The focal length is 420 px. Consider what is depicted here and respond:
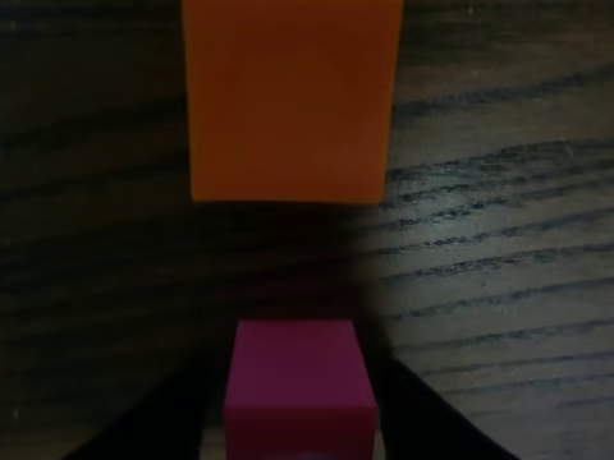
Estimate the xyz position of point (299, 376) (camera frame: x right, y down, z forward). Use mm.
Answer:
(-1, 27, 75)

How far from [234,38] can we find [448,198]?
5.4 centimetres

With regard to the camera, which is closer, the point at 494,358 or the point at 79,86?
the point at 79,86

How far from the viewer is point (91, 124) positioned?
7.5cm

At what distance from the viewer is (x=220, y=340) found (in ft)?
0.305

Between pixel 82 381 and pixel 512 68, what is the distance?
4.43 inches

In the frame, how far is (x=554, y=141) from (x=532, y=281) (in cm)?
3.1

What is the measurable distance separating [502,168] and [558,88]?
17 mm

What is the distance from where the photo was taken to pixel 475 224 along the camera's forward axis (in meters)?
0.087

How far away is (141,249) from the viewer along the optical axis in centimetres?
8.4

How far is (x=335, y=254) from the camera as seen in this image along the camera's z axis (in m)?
0.088

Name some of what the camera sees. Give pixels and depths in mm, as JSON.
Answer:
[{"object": "magenta cube", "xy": [299, 383], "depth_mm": 73}, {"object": "orange cube", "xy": [287, 102], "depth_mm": 52}]

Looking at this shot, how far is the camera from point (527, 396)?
0.342ft

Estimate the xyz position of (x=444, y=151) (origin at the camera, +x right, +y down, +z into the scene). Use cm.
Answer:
(2.7, -1.5, 8.2)

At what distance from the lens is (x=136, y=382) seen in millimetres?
95

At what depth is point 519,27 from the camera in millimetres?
75
